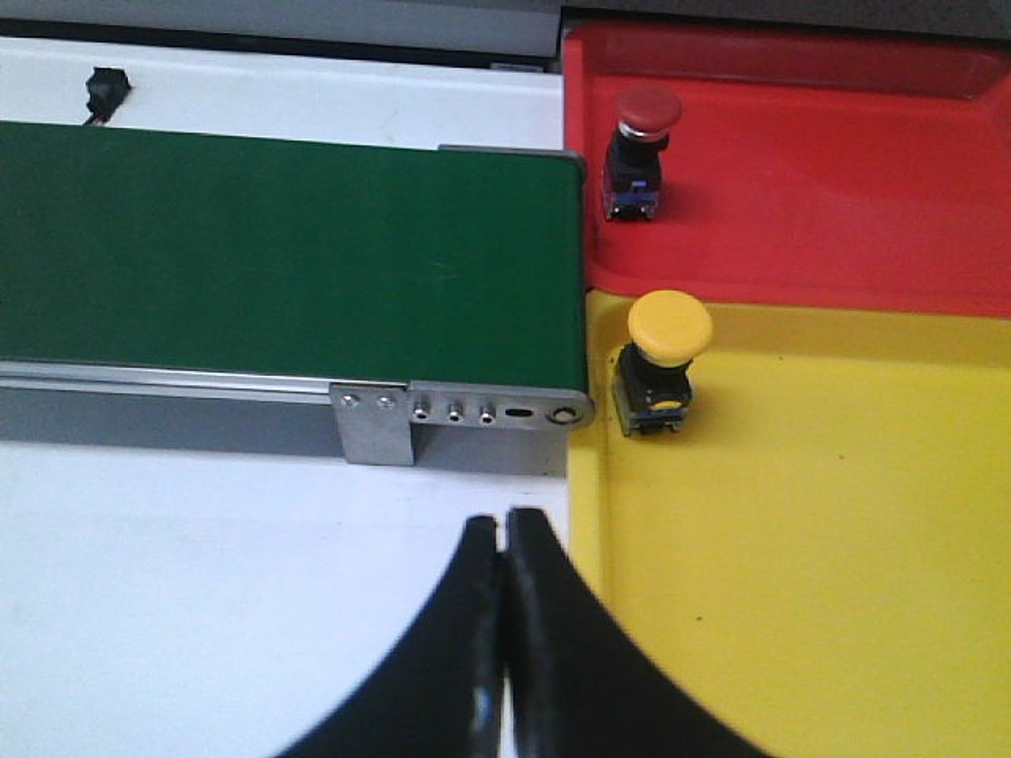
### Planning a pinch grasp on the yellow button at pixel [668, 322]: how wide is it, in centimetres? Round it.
roughly 4cm

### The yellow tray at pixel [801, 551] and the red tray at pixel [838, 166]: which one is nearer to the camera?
Should be the yellow tray.

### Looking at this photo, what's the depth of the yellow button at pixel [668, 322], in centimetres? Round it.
34cm or so.

